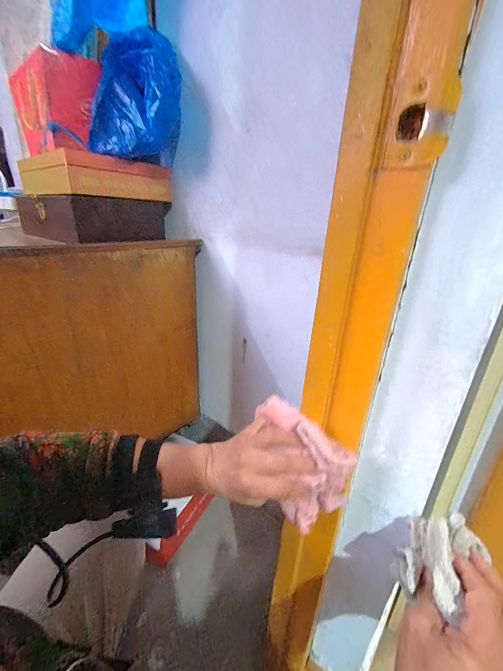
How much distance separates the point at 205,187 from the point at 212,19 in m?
0.310

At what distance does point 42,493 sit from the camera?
287mm

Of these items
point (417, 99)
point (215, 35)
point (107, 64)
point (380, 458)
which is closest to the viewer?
point (417, 99)

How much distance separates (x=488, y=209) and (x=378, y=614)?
0.475 meters

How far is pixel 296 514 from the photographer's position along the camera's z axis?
0.315 metres

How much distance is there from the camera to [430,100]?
0.652 ft

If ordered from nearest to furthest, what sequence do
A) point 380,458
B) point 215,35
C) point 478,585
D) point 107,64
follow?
point 478,585, point 380,458, point 107,64, point 215,35

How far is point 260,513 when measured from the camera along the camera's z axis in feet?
2.738

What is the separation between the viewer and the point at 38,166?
663mm

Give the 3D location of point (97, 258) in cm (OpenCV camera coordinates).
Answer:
(-31.7, -15.9, 59.1)

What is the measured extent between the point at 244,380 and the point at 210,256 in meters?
0.365

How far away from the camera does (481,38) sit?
0.626 ft

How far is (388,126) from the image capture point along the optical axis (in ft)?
0.708

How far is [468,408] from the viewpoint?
17.79 inches

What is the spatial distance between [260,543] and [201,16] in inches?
48.75

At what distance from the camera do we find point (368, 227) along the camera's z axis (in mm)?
242

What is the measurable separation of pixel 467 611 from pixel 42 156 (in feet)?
3.124

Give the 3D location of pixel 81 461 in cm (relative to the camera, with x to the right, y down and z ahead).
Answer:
(-18.5, 13.7, 31.2)

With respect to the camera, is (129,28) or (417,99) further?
(129,28)

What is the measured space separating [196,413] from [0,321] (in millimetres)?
575

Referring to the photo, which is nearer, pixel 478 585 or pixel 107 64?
pixel 478 585

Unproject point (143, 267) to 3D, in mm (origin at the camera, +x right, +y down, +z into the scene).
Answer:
(-255, -160, 675)

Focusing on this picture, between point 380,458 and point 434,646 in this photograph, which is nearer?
point 434,646
